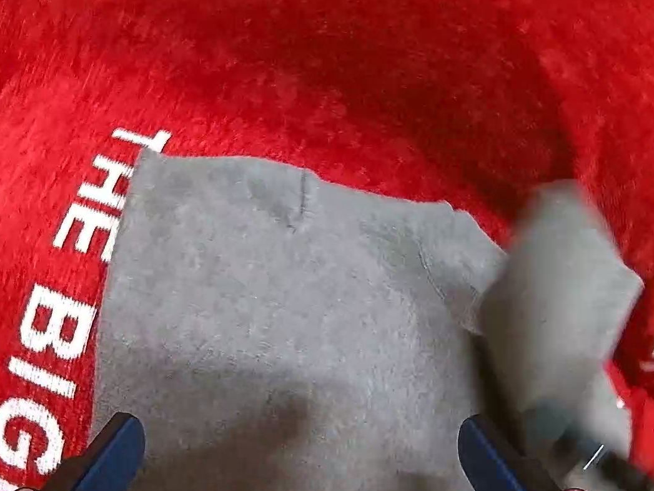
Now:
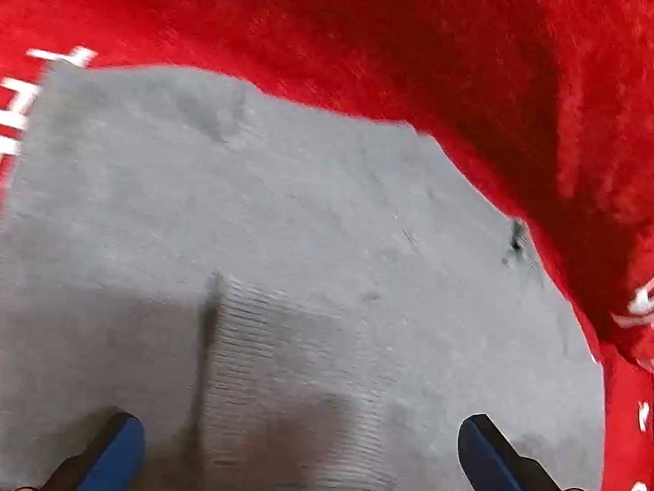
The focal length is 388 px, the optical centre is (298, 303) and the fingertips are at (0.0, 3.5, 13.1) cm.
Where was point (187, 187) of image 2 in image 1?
[263, 266]
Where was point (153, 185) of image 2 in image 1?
[235, 265]
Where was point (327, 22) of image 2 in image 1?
[374, 116]
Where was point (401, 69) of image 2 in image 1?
[438, 155]
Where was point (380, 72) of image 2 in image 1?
[419, 159]
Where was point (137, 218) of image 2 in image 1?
[224, 293]
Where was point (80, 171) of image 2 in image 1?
[174, 250]
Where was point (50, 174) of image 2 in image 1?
[148, 252]
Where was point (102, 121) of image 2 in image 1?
[189, 205]
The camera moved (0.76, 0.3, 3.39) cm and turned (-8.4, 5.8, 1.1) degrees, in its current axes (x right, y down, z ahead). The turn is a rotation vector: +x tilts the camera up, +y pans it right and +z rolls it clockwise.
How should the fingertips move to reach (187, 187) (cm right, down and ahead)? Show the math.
In image 1: (263, 266)
Lens distortion: too large to triangulate
Depth ≈ 13.9 cm
Right of the camera ≈ -4.3 cm
Down from the camera ≈ -4.4 cm
From the fingertips = (right, down, depth) - fingertips = (-4.3, -4.4, 13.9) - (0.0, 3.5, 13.1) = (-4.3, -7.9, 0.8) cm
Would closing now pinch that exact spot? no
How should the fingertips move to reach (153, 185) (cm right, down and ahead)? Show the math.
In image 1: (235, 265)
Lens distortion: too large to triangulate
Depth ≈ 13.2 cm
Right of the camera ≈ -5.4 cm
Down from the camera ≈ -4.4 cm
From the fingertips = (right, down, depth) - fingertips = (-5.4, -4.4, 13.2) - (0.0, 3.5, 13.1) = (-5.4, -7.9, 0.1) cm
Would closing now pinch that exact spot? no
